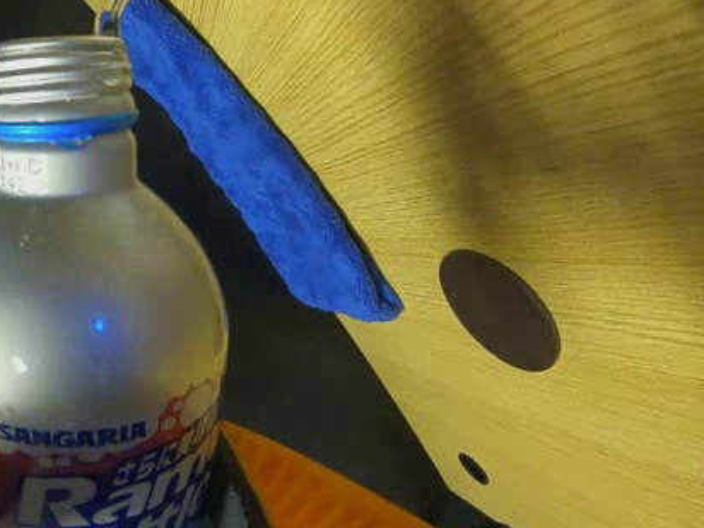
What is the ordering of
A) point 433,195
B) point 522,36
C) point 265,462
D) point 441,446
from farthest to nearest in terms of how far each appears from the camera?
1. point 441,446
2. point 433,195
3. point 522,36
4. point 265,462

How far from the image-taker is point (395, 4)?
18.3 cm

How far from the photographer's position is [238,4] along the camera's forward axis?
10.26 inches

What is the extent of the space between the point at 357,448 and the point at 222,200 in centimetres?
34.3

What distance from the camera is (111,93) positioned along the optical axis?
83mm

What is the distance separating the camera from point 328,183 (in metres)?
0.35

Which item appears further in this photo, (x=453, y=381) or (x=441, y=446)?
(x=441, y=446)

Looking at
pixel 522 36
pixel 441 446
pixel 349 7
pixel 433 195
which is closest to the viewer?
pixel 522 36

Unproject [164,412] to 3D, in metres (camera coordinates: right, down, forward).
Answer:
(-0.031, 0.031, 0.091)

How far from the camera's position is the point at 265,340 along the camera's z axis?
1.773 ft

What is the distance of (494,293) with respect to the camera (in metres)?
0.28

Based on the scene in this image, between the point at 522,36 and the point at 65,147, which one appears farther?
the point at 522,36

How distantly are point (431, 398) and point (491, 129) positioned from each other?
0.35m

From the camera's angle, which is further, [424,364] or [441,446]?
[441,446]

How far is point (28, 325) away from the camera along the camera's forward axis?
0.07 m

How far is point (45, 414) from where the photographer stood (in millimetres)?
78

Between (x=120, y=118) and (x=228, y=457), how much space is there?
0.10m

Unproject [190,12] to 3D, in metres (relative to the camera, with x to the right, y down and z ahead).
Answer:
(-0.090, -0.183, 0.308)

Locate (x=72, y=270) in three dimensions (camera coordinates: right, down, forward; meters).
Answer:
(-0.045, 0.002, 0.080)

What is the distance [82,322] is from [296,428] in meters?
0.52

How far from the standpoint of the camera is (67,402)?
3.09 inches

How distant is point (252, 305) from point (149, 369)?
0.45 m

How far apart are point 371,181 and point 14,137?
245mm
